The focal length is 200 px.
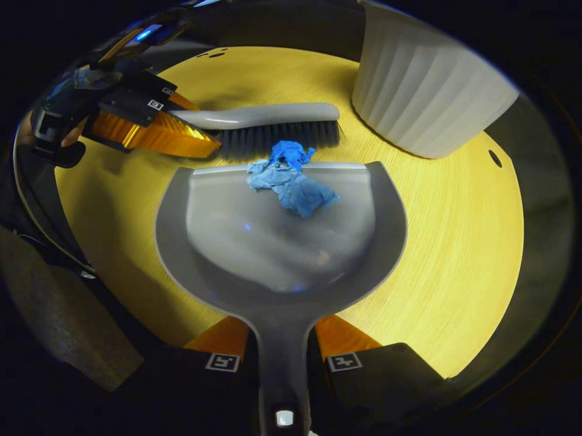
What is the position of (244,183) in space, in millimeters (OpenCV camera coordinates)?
(-46, -39, 183)

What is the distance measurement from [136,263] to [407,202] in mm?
313

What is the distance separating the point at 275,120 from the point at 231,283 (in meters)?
0.170

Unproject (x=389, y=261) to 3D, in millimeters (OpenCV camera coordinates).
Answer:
(71, 35, 122)

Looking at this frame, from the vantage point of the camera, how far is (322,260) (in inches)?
6.21

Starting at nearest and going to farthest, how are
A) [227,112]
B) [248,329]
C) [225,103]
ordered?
[248,329] < [227,112] < [225,103]

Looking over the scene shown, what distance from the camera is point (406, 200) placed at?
0.189m

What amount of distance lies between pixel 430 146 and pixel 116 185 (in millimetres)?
428

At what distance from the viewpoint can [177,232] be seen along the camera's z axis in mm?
148

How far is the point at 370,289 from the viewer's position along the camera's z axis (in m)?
0.110

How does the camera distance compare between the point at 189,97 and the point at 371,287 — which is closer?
the point at 371,287

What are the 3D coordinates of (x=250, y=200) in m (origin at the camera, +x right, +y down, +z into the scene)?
(-0.038, -0.019, 0.178)

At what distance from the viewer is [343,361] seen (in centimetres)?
6.0

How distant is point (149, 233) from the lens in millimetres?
172

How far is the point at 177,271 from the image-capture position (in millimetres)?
116

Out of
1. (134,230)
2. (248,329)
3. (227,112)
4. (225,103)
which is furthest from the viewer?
(225,103)

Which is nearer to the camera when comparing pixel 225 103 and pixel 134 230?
pixel 134 230

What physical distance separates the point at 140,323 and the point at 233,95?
1.309 ft

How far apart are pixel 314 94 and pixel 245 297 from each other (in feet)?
1.094

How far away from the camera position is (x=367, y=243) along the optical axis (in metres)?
0.158

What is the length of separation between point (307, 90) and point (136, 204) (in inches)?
12.91

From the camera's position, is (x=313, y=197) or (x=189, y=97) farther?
(x=189, y=97)

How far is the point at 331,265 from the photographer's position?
0.510 feet
